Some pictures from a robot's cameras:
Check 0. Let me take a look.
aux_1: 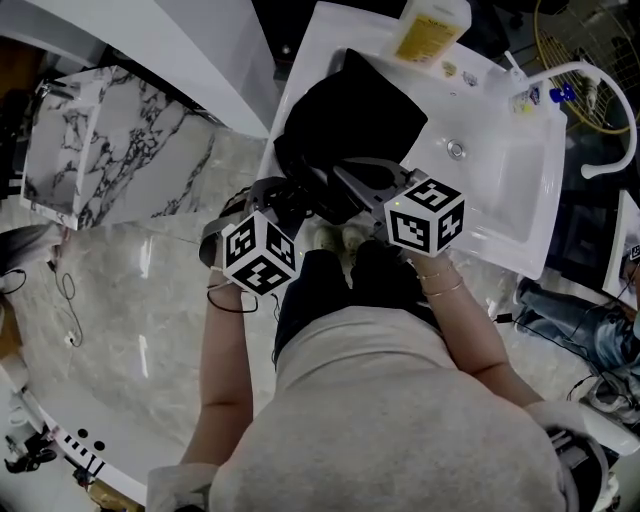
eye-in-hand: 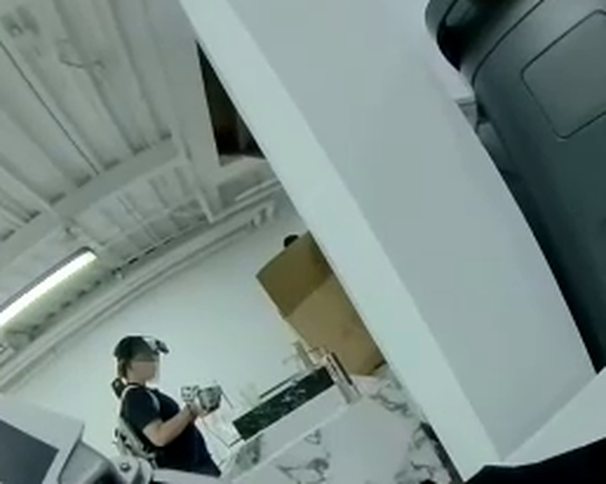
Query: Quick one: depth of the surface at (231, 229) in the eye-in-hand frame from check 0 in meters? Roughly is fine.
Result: roughly 3.9 metres
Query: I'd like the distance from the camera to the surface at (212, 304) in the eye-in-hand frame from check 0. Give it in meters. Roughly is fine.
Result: roughly 3.8 metres
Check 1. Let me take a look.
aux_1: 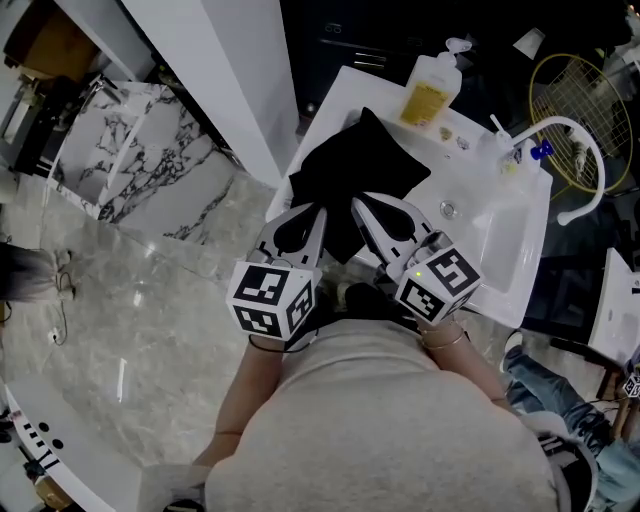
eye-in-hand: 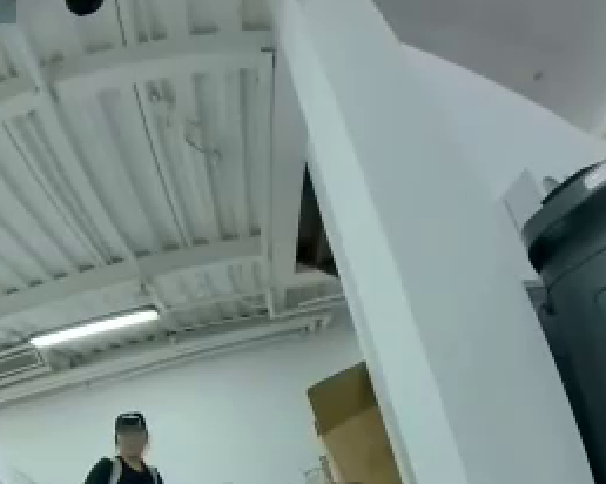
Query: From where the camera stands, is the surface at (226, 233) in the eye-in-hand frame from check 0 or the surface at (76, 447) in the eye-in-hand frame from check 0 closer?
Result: the surface at (76, 447) in the eye-in-hand frame from check 0
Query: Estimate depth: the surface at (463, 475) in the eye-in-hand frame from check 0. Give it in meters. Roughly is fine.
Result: roughly 0.5 metres
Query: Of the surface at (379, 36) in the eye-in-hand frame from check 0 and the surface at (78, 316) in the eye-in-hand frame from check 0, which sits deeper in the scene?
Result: the surface at (78, 316) in the eye-in-hand frame from check 0
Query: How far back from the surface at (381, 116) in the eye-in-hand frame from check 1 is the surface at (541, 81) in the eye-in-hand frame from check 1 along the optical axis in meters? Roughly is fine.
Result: roughly 3.7 metres
